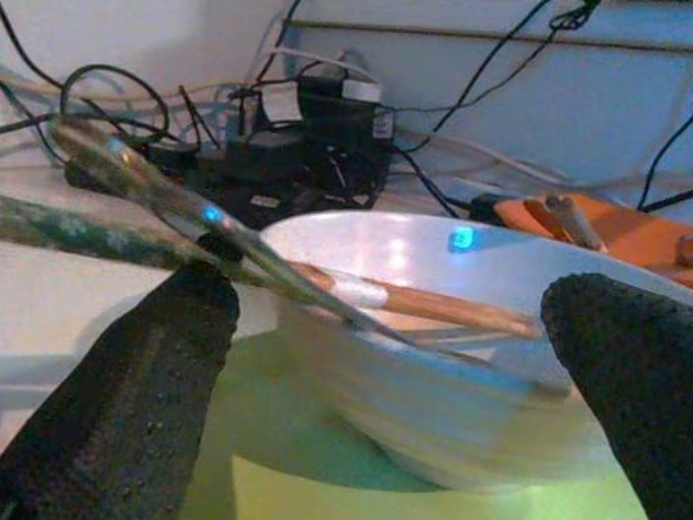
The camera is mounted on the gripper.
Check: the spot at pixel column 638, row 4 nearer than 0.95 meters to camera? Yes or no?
yes
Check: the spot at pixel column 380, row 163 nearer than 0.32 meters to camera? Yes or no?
no
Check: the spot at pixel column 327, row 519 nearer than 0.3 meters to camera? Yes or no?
yes
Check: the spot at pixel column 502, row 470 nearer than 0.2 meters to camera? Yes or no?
yes
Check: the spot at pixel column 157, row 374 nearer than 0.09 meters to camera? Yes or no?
yes
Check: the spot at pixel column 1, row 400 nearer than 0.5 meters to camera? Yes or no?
yes
